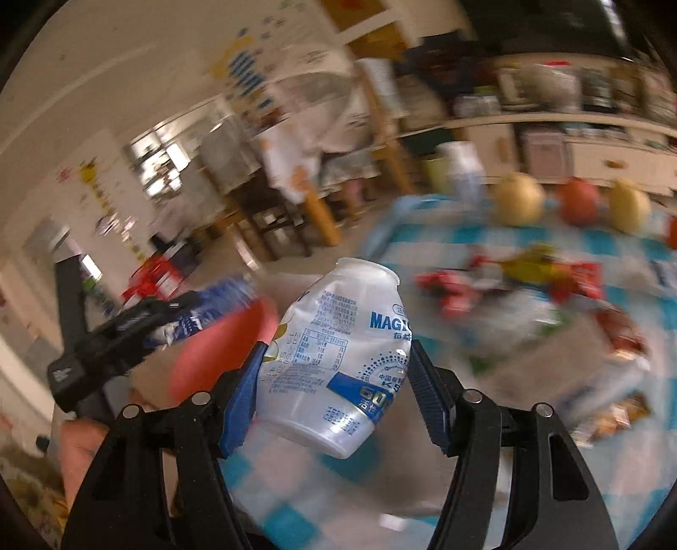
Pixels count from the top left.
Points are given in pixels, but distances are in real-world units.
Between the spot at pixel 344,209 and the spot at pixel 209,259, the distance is 1.82 m.
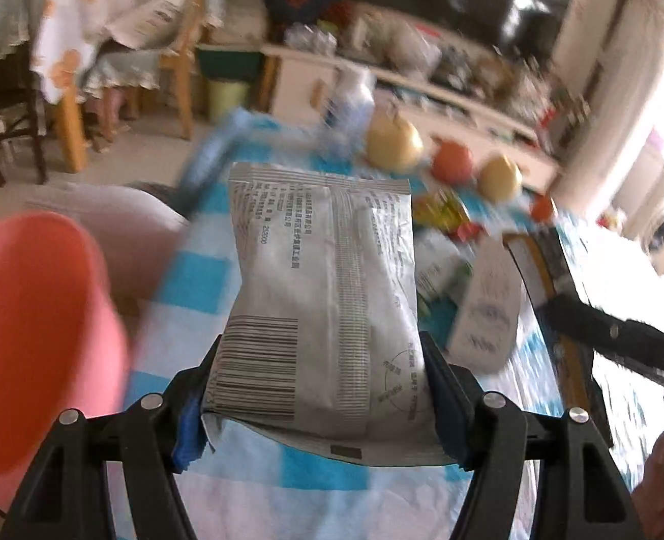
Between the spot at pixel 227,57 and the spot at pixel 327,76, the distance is 0.47 m.
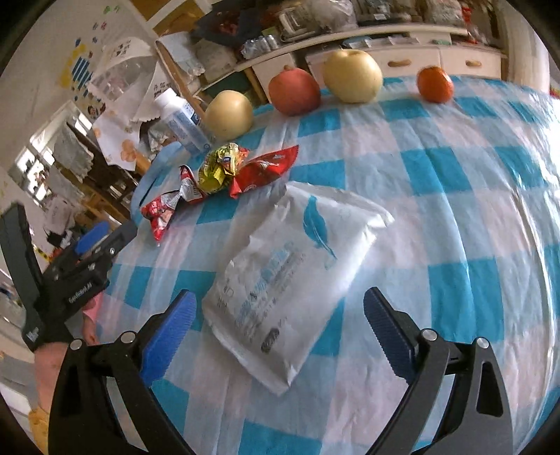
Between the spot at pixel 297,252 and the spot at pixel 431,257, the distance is 0.09 m.
